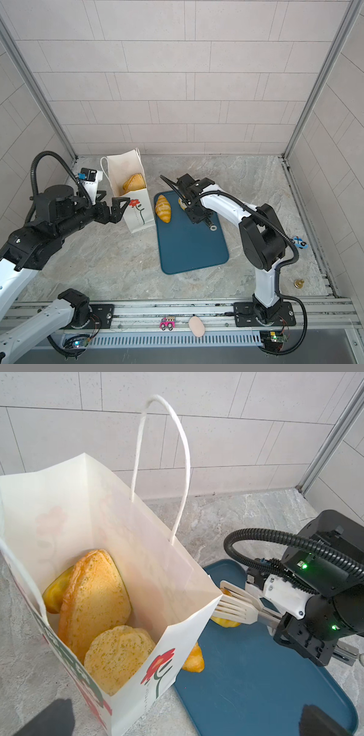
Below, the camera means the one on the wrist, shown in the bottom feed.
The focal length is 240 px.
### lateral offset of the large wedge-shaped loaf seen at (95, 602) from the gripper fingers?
My estimate is 119 mm to the left.

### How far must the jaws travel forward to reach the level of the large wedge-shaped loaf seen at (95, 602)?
The large wedge-shaped loaf seen at (95, 602) is 214 mm ahead.

